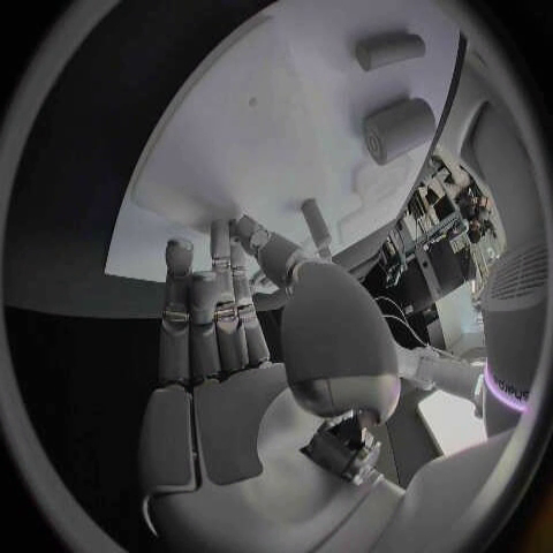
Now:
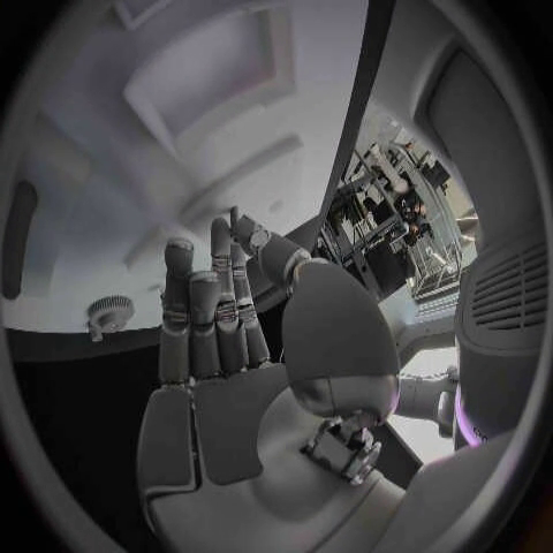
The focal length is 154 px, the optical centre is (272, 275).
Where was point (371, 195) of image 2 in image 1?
[434, 188]
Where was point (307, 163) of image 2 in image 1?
[396, 195]
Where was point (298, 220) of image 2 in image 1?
[383, 223]
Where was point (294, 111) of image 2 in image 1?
[397, 178]
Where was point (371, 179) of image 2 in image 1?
[432, 173]
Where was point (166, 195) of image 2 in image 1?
[342, 212]
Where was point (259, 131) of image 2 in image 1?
[383, 188]
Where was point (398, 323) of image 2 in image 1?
[455, 329]
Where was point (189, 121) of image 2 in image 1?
[365, 187]
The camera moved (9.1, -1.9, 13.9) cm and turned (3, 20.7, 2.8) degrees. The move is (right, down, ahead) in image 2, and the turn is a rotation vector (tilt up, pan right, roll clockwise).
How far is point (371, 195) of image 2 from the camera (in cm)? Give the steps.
Same point in image 1: (434, 188)
Lens distortion: too large to triangulate
Depth by eye ≈ 199.0 cm
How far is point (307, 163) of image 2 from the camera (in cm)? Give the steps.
Same point in image 1: (396, 195)
Lens distortion: too large to triangulate
Depth by eye ≈ 13.3 cm
